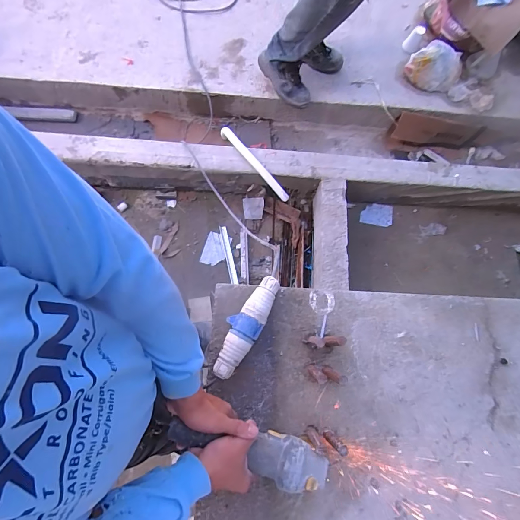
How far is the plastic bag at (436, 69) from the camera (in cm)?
145.4
